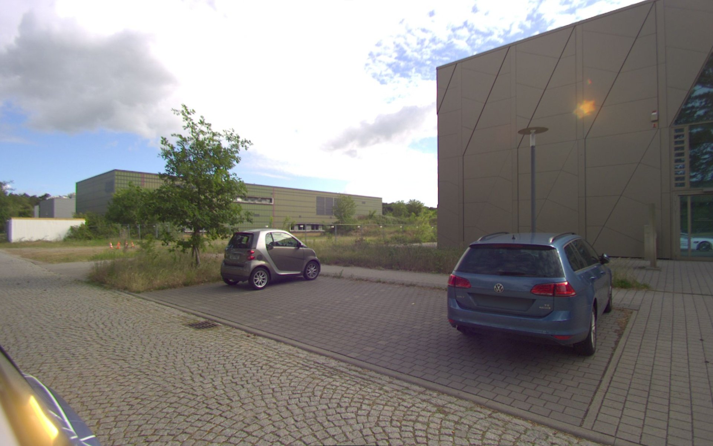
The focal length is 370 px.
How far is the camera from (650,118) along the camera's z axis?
14.3m

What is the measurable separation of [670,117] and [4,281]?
2386 centimetres

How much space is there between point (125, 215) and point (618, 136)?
154 ft

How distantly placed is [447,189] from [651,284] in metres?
11.7

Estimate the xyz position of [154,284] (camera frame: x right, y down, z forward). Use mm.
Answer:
(-5461, 1678, 10278)

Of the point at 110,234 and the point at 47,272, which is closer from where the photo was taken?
the point at 47,272

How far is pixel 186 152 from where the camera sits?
41.0 feet

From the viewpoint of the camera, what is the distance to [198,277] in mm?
10985

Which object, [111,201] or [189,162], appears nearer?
[189,162]

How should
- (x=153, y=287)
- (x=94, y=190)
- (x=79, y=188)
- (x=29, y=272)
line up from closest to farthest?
(x=153, y=287) < (x=29, y=272) < (x=94, y=190) < (x=79, y=188)

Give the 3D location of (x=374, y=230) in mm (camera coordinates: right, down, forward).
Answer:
(4655, 1616, 72784)

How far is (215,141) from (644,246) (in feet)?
54.5

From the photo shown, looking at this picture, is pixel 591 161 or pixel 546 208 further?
pixel 546 208

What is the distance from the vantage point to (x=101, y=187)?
2360 inches

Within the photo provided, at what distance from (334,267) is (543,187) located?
33.6ft

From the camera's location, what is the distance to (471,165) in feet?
62.7

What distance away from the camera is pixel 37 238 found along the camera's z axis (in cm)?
3812

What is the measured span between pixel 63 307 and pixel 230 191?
5986 mm

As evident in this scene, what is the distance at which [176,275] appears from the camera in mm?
10702

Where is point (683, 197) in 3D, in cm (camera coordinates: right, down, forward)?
(1231, -88, 1373)

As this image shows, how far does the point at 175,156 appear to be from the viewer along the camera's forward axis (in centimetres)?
1227

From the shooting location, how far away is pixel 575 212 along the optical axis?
1592cm

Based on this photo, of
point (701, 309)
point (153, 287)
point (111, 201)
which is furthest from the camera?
point (111, 201)
